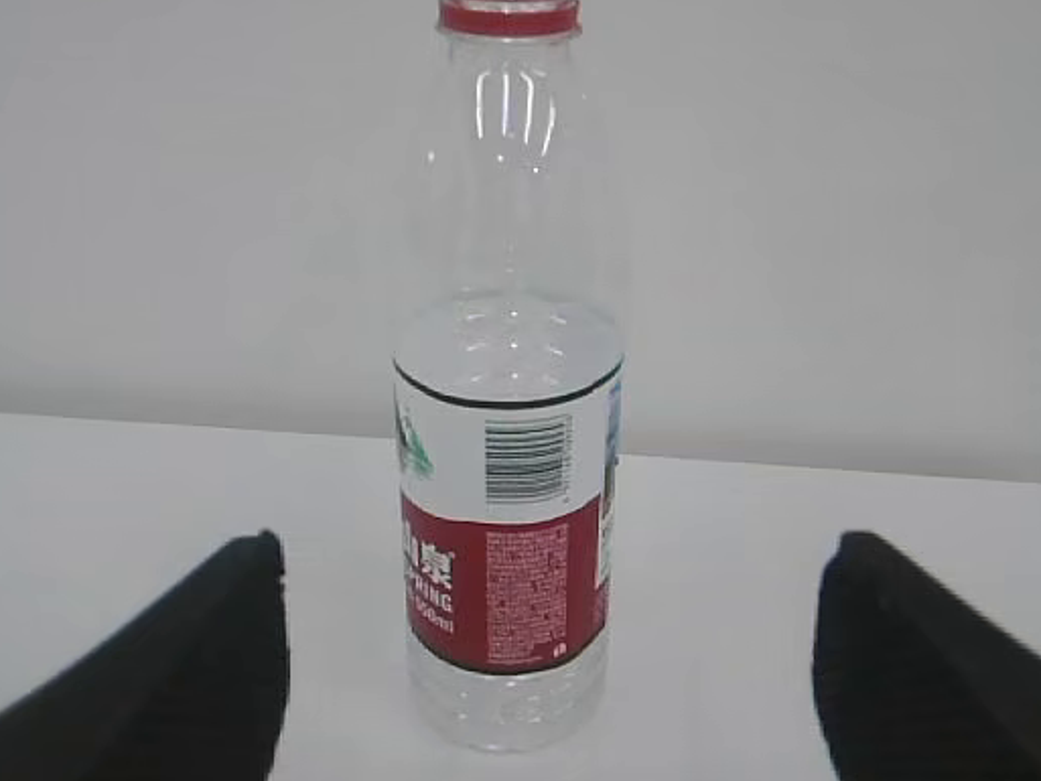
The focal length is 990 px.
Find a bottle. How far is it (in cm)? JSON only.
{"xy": [512, 272], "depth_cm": 24.1}
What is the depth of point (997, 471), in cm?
47.3
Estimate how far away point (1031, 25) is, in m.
0.38
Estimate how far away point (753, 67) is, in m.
0.39
